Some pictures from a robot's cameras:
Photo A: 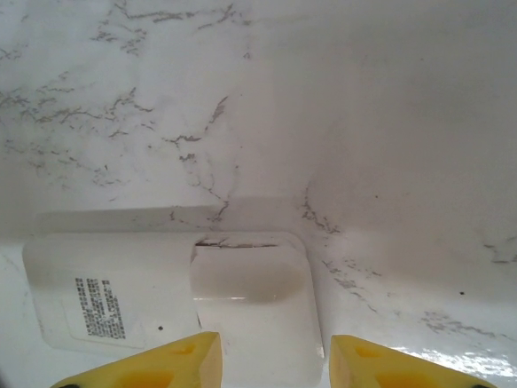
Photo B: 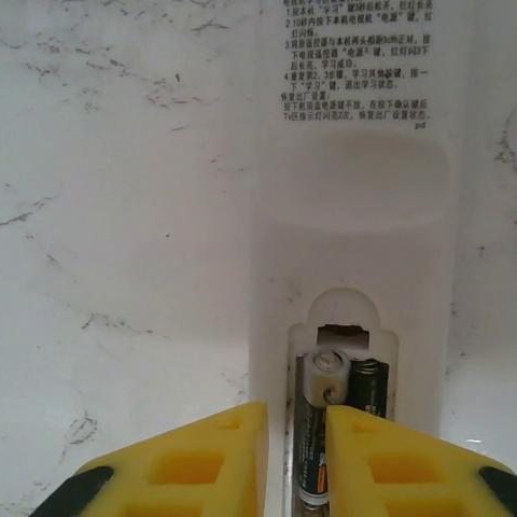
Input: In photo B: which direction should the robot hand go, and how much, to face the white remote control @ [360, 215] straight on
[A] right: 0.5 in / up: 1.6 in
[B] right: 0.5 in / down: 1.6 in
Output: A
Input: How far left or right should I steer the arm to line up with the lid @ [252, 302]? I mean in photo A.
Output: Left: 0.3 in
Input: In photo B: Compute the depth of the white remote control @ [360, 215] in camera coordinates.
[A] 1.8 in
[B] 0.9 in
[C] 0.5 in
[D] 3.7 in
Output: D
